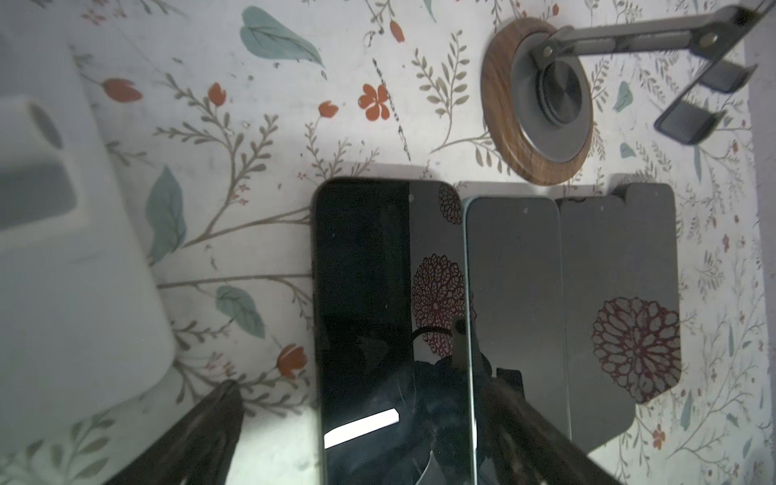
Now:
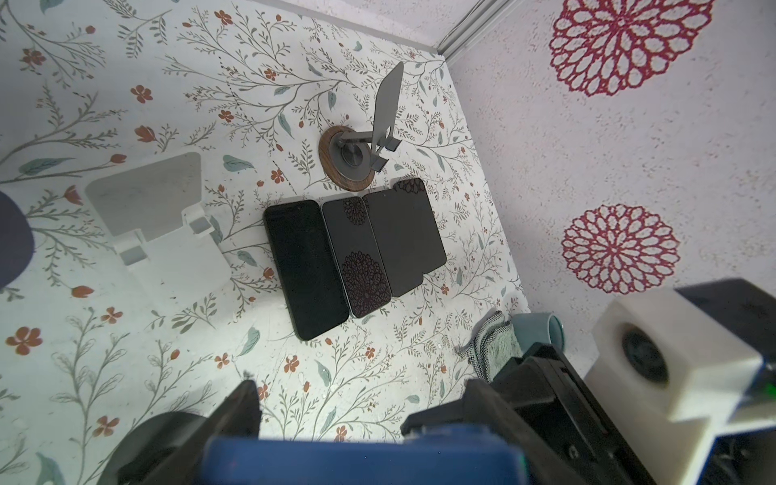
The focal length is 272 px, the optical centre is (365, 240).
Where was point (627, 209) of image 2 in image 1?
out of view
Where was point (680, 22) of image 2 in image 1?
out of view
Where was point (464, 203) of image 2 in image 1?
[719, 256]
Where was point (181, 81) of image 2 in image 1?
out of view
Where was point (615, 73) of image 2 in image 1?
out of view
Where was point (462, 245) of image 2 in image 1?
[702, 344]
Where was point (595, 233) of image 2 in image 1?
out of view
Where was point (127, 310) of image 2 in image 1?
out of view
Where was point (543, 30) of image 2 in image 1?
out of view
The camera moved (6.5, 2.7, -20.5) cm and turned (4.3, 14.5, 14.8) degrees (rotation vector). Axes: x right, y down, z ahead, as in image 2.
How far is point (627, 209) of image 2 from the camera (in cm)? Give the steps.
In image 1: out of view, so can't triangulate
Estimated depth ≈ 50.8 cm
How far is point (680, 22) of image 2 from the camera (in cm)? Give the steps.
In image 1: out of view, so can't triangulate
Estimated depth ≈ 41.6 cm
